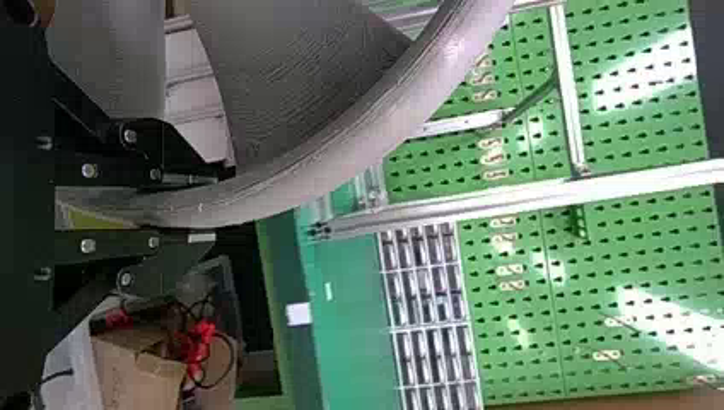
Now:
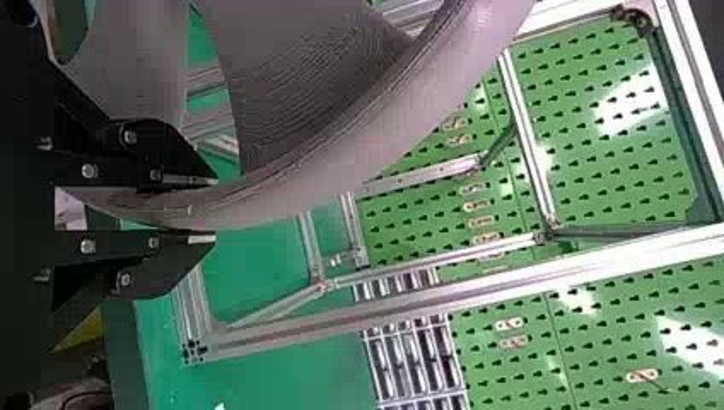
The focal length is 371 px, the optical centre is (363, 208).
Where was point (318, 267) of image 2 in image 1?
[363, 196]
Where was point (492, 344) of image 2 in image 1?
[492, 286]
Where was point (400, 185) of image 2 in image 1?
[424, 133]
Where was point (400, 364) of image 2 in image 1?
[413, 296]
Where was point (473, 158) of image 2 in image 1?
[497, 113]
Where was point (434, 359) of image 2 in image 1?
[445, 293]
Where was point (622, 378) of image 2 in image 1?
[602, 322]
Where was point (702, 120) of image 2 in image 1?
out of view
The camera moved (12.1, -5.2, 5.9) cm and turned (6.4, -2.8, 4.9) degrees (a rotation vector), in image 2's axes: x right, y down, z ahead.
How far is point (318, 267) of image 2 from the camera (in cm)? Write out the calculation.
Match in image 1: (363, 196)
Lens distortion: small
With the camera's turn undone = (363, 196) rotated by (-6.4, 2.8, -4.9) degrees = (382, 237)
Shift in x = 382 - 318 = 64 px
Pixels from centre = 382 - 363 = 19 px
Depth = (focal length * move right - pixels from centre * move ahead) / shift = (371 * 12.1 - 19 * 5.9) / 64 = (4489.1 - 112.1) / 64 = 4377 / 64 = 68.4 cm
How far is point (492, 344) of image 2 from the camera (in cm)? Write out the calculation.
Match in image 1: (492, 286)
Lens distortion: small
With the camera's turn undone = (492, 286) rotated by (-6.4, 2.8, -4.9) degrees = (525, 320)
Shift in x = 525 - 492 = 33 px
Pixels from centre = 525 - 363 = 162 px
Depth = (focal length * move right - pixels from centre * move ahead) / shift = (371 * 12.1 - 162 * 5.9) / 33 = (4489.1 - 955.8) / 33 = 3533.3 / 33 = 107.1 cm
